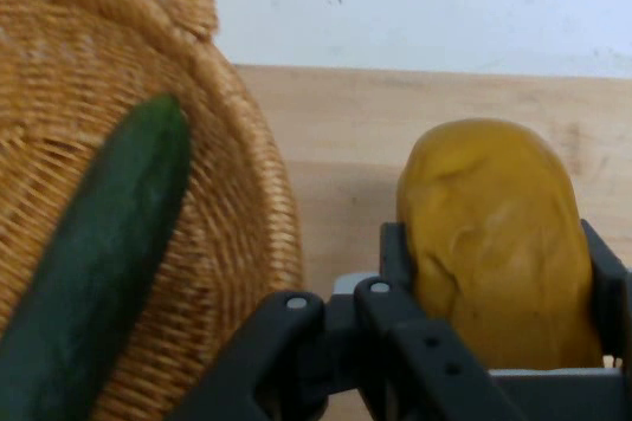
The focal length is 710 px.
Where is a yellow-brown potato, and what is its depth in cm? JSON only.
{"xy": [497, 238], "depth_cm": 16.5}
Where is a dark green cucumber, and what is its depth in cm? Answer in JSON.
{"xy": [92, 273], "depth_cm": 23.6}
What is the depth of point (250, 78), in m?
0.31
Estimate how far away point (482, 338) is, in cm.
15.8
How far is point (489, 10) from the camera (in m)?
0.33
